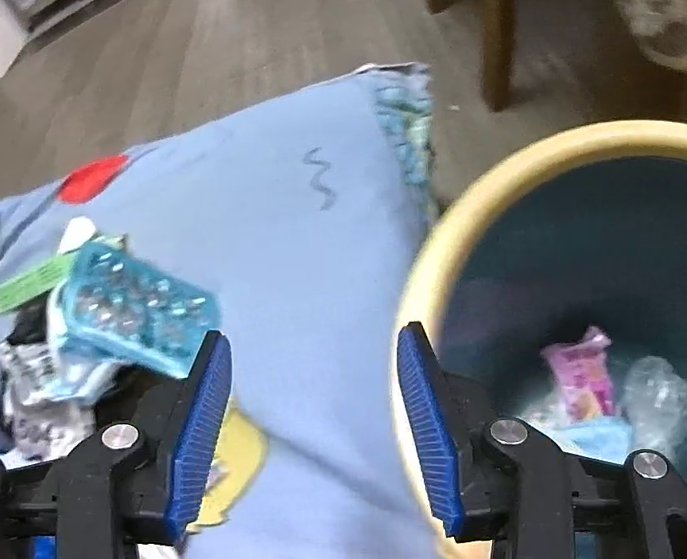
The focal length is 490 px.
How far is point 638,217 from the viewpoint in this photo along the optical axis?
271 mm

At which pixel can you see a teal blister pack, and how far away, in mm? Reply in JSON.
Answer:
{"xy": [137, 308], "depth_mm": 261}

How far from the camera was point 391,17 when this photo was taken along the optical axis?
2.714ft

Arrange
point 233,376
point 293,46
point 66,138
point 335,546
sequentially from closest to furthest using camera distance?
point 335,546, point 233,376, point 293,46, point 66,138

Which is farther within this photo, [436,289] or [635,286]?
[635,286]

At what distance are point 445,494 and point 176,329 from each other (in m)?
0.23

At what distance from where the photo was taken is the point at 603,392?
393 mm

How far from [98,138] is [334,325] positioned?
0.92 metres

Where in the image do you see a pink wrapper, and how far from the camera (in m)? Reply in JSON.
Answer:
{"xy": [583, 372], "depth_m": 0.399}

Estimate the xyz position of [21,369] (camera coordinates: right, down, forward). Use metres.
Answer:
(-0.177, 0.055, 0.227)

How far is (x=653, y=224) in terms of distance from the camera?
27.0cm

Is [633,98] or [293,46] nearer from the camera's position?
[633,98]

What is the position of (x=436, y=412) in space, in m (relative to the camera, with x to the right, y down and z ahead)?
(0.018, 0.026, 0.092)

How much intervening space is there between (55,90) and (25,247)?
1125 millimetres

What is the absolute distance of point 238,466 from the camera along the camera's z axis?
0.25 meters

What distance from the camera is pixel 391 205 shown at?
30.3cm

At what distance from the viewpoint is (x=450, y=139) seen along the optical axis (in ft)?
2.08

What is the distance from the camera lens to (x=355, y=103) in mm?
358

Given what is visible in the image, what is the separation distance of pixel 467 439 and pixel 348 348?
18.0cm
